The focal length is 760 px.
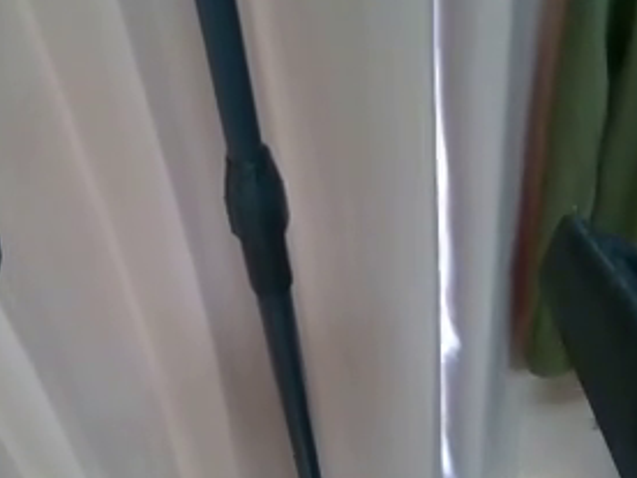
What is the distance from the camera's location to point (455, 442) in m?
0.848

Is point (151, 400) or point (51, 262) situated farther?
point (151, 400)

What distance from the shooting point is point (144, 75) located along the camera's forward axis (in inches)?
20.09

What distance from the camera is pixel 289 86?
59.2cm

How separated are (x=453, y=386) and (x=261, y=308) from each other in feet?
1.253

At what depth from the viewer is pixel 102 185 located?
0.605 metres

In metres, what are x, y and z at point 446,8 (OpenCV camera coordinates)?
(0.081, -0.152, 0.525)

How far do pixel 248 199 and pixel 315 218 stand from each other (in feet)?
0.874

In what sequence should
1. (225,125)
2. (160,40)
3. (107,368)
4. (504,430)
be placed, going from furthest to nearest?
(504,430) → (107,368) → (160,40) → (225,125)

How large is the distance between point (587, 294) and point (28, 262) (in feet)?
1.744

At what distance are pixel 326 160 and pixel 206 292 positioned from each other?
15.2 centimetres

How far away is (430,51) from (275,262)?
20.0 cm

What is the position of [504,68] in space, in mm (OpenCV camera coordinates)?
(124, -117, 550)

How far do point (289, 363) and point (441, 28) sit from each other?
0.811 ft

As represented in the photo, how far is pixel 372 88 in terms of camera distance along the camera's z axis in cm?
56.9

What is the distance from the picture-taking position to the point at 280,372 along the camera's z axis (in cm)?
50.1

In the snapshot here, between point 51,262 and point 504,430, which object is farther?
point 504,430

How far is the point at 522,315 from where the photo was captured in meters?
0.731

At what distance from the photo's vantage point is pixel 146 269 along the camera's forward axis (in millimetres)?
661

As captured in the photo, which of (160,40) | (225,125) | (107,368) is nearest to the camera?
(225,125)

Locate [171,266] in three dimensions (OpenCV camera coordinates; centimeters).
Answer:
(-12.7, 2.3, 64.1)

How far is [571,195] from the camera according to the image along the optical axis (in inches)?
24.43

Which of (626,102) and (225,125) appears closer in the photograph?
(225,125)
